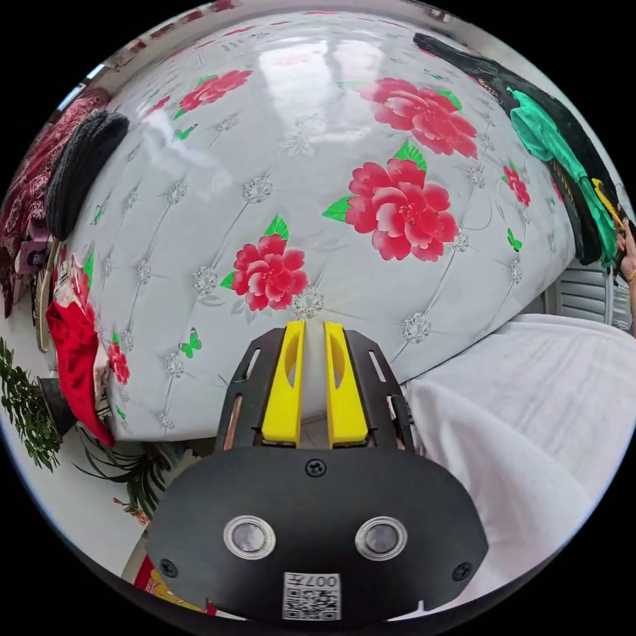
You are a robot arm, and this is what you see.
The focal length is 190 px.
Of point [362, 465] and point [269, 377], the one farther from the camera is point [269, 377].
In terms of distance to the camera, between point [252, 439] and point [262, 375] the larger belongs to point [262, 375].
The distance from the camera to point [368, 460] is 4.7 cm.
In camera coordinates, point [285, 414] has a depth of 6.6 cm.
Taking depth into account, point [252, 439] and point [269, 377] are 2.9 cm apart.
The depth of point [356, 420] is 6.5 cm.
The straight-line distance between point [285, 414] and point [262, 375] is 2.2 cm.
